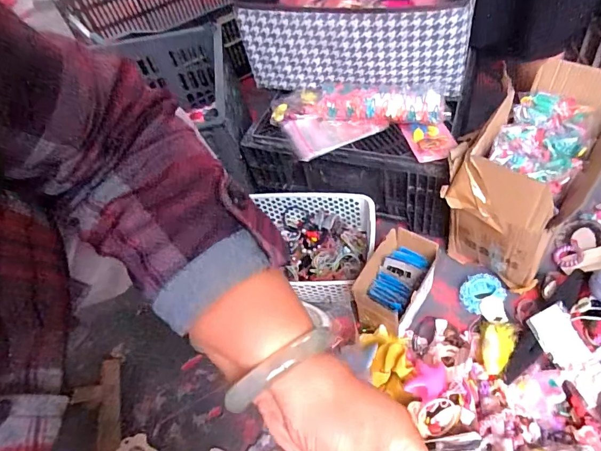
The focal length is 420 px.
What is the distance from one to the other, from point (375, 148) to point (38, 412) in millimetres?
622

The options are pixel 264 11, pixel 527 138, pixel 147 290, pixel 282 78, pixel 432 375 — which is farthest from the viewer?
pixel 282 78

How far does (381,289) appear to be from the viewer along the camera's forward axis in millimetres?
658

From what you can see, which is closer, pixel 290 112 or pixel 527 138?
pixel 527 138

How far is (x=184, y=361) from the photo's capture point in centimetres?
76.5

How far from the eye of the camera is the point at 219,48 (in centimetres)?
95.5

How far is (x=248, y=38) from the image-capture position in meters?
0.79

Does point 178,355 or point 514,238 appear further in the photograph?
point 178,355

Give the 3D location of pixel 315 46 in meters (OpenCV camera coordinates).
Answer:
(0.033, -0.321, 0.743)

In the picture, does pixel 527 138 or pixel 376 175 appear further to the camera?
pixel 376 175

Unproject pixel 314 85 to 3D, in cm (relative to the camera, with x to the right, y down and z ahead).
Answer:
(3.3, -27.9, 82.8)

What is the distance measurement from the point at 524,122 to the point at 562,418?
18.62 inches

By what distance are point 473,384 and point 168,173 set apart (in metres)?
0.52

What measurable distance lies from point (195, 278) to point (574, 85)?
71.6 cm

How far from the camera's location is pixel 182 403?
0.72m

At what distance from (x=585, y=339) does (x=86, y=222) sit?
68.2 cm

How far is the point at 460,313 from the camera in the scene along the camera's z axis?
2.269ft

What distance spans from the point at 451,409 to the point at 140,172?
46.9 cm

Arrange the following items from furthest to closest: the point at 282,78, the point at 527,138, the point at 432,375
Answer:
1. the point at 282,78
2. the point at 527,138
3. the point at 432,375

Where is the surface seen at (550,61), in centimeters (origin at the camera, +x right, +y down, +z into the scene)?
(44.9, -29.6, 67.7)

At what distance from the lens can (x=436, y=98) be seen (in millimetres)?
684

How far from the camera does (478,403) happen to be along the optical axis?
1.851 ft

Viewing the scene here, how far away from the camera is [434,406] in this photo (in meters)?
0.51
